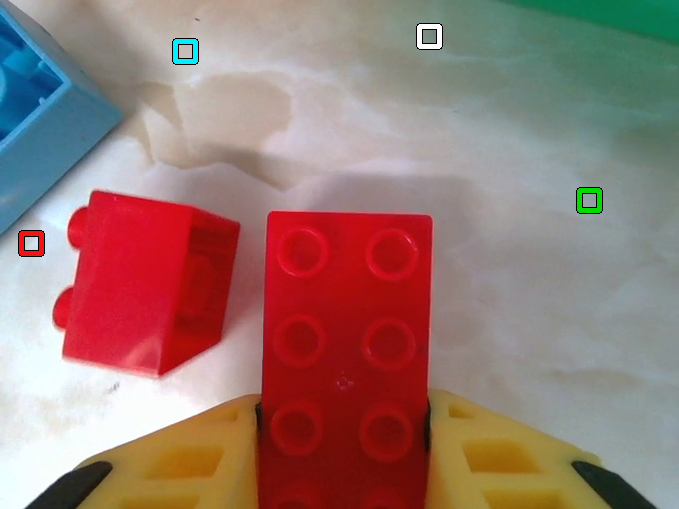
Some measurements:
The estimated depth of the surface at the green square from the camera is 10cm.
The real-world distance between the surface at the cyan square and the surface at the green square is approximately 11cm.
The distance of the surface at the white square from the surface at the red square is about 11cm.
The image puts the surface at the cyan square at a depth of 11cm.
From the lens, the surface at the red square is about 11cm away.
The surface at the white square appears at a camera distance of 10cm.
